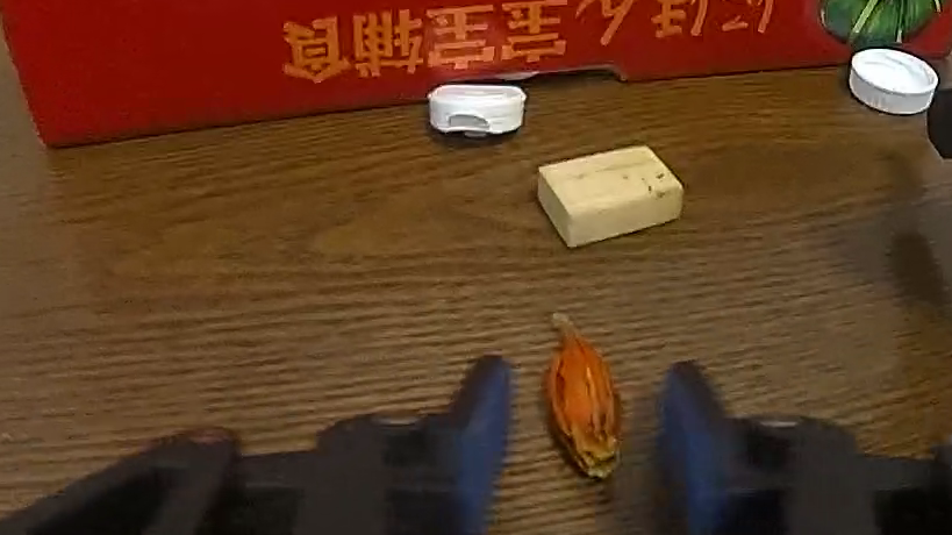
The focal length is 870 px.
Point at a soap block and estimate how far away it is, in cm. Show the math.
Location: (624, 191)
Edge pixels: (544, 210), (674, 177)
Size in pixels = √((674 - 544)² + (210 - 177)²) = 134 px
Real size ≈ 3.4 cm
Distance from the camera = focal length · real size / size in pixels = 870 · 3.4 / 134 = 22.1 cm
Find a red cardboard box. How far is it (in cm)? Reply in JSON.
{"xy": [334, 1], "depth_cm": 23.5}
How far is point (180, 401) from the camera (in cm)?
16.6
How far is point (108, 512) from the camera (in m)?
0.078
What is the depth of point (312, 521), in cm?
7.5
